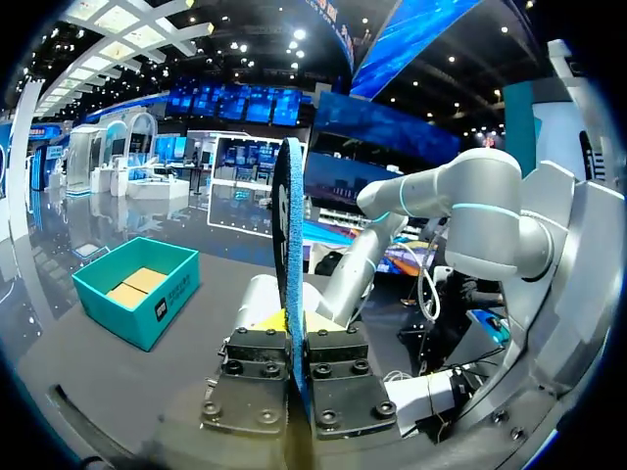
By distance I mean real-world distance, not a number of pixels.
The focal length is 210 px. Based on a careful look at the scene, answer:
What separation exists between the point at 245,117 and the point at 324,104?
14.664ft

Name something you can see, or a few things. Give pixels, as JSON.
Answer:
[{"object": "insole", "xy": [289, 245]}]

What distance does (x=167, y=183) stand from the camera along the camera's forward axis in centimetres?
417.7

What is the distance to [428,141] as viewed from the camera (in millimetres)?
2010

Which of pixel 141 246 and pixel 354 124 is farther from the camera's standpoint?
pixel 354 124

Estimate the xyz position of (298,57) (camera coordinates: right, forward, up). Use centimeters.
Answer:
(-22.0, 402.4, 471.4)

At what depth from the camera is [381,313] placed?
6.512 feet

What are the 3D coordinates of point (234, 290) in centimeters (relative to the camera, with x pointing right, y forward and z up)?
(-27.0, 72.7, -21.0)

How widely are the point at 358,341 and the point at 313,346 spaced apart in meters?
0.019

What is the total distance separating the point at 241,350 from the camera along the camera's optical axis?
72mm

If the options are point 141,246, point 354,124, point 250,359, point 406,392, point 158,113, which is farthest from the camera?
point 158,113

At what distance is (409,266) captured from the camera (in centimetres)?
246.6

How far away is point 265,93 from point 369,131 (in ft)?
15.631

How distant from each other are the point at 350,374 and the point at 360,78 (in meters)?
5.859

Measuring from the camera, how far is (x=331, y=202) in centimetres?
239.1

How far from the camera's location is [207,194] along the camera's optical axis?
5.330 meters

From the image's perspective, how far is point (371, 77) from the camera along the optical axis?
12.825 ft
